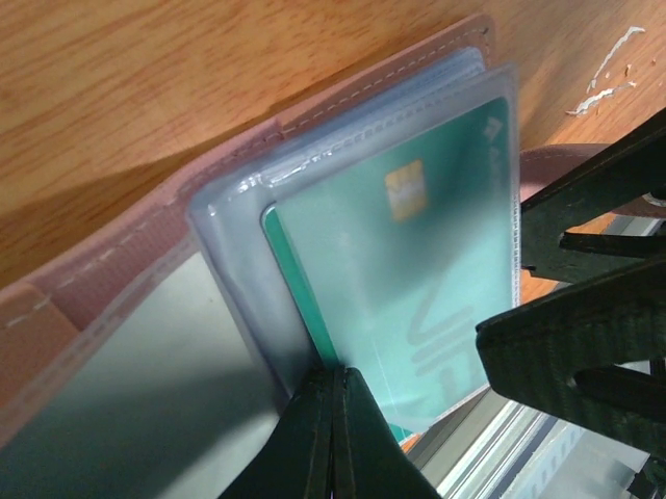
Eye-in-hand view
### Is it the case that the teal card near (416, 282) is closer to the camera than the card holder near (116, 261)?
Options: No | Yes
No

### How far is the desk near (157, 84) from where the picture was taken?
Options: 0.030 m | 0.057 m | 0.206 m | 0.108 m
0.057 m

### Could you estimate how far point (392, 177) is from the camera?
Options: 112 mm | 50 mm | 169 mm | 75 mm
75 mm

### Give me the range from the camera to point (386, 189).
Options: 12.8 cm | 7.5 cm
7.5 cm

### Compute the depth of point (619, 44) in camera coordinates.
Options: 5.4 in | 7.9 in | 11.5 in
5.4 in

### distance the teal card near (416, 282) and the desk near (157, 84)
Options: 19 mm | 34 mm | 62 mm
62 mm

